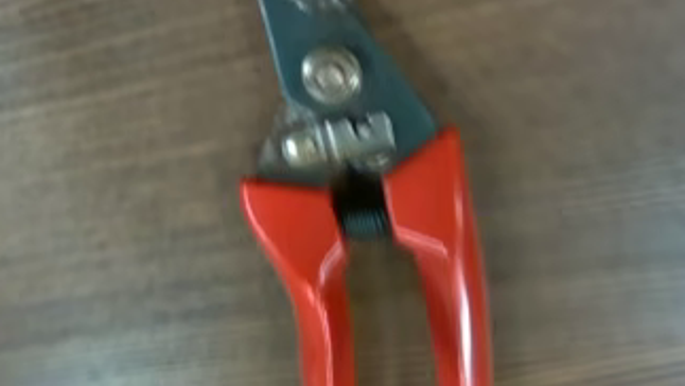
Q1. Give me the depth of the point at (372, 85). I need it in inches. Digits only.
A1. 5.7

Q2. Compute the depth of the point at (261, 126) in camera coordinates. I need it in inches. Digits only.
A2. 6.3

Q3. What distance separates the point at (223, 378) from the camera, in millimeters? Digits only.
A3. 182

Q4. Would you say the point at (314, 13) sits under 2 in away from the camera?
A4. Nope

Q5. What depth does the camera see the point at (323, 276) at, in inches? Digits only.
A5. 6.2

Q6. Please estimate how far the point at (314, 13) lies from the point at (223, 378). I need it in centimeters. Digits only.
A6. 9.9

